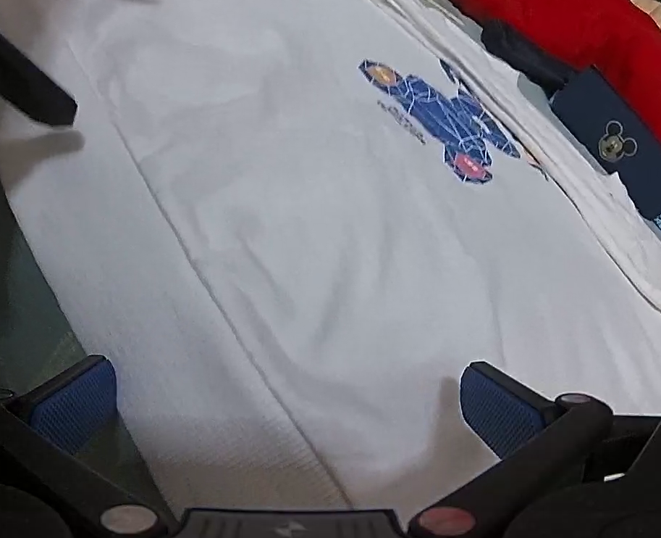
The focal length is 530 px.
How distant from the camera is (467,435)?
0.165 metres

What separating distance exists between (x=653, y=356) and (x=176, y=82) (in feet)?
0.978

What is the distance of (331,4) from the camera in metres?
0.348

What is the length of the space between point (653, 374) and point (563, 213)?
12.4 centimetres

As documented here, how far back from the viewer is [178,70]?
0.652ft

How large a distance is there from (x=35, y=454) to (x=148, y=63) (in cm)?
16.7

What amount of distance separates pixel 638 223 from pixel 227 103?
40.7cm

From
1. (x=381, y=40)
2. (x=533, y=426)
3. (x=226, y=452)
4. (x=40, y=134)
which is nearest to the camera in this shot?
(x=533, y=426)

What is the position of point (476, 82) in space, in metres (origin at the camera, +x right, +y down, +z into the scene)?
(0.117, -0.145, 0.399)

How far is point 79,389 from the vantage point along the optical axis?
0.103 meters

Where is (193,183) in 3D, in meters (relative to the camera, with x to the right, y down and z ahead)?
(-0.044, -0.027, 0.168)

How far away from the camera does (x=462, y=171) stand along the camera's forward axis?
28.6cm

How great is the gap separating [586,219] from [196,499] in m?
0.336

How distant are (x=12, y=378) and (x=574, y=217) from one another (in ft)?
1.144

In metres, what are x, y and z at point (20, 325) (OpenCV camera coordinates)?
(-0.080, 0.016, 0.124)

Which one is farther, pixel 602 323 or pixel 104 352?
pixel 602 323

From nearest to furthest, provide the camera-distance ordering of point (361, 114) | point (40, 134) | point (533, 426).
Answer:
1. point (533, 426)
2. point (40, 134)
3. point (361, 114)

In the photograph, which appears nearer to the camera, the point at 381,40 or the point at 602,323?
the point at 602,323

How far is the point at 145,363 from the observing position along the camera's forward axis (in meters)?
0.133

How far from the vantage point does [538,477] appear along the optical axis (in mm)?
69

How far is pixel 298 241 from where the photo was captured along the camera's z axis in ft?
0.582

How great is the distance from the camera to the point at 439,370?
6.94 inches

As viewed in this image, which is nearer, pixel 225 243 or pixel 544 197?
pixel 225 243
